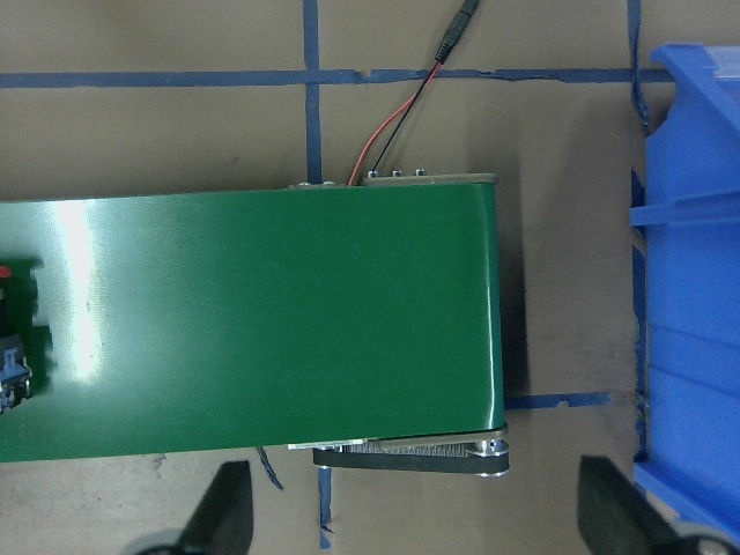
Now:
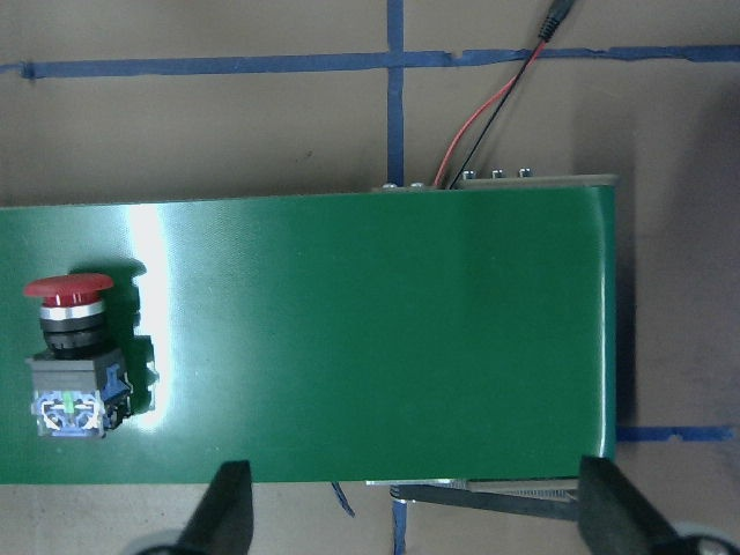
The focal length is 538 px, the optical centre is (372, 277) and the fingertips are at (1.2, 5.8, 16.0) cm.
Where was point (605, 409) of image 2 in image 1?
[493, 378]
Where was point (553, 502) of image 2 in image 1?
[453, 457]
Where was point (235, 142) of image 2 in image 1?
[163, 148]
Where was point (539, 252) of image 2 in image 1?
[433, 240]
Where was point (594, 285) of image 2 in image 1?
[480, 269]
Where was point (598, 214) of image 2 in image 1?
[481, 207]
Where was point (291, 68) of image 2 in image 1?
[218, 83]
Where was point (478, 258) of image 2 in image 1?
[381, 245]
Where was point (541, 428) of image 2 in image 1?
[440, 393]
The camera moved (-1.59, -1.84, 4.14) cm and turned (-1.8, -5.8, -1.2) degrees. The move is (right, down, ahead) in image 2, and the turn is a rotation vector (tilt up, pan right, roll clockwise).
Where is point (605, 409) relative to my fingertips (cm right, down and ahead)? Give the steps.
Same point in image 1: (493, 378)
Lens distortion: small
Corrected for the turn = (493, 378) rotated by (1.8, 5.8, 1.2) degrees = (549, 366)
Disparity in x = 549 − 605 = -56 px
Pixels from centre = 549 − 372 = 177 px
Depth = (focal length × move right − pixels from centre × move ahead) ÷ disparity = (538 × (-1.59) − 177 × 4.14) ÷ (-56) = (-855.42 − 732.78) ÷ (-56) = -1588.2 ÷ (-56) = 28.4 cm
Right of the camera = (x − centre x) × depth ÷ focal length = (605 − 372) × 28.4 ÷ 538 = 12.3 cm
Down from the camera = (y − centre y) × depth ÷ focal length = (409 − 277) × 28.4 ÷ 538 = 7.0 cm
Offset = (right, down, depth) − fingertips = (12.3, 7.0, 28.4) − (1.2, 5.8, 16.0) = (11.1, 1.2, 12.4) cm
Would the fingertips close on that exact spot? no
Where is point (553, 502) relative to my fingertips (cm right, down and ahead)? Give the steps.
Same point in image 1: (453, 457)
Lens distortion: small
Corrected for the turn = (453, 457) rotated by (1.8, 5.8, 1.2) degrees = (505, 444)
Disparity in y = 444 − 502 = -58 px
Pixels from centre = 444 − 277 = 167 px
Depth = (focal length × move down − pixels from centre × move ahead) ÷ disparity = (538 × (-1.84) − 167 × 4.14) ÷ (-58) = (-989.92 − 691.38) ÷ (-58) = -1681.3 ÷ (-58) = 29.0 cm
Right of the camera = (x − centre x) × depth ÷ focal length = (553 − 372) × 29.0 ÷ 538 = 9.8 cm
Down from the camera = (y − centre y) × depth ÷ focal length = (502 − 277) × 29.0 ÷ 538 = 12.1 cm
Offset = (right, down, depth) − fingertips = (9.8, 12.1, 29.0) − (1.2, 5.8, 16.0) = (8.6, 6.3, 13.0) cm
Would the fingertips close on that exact spot? no
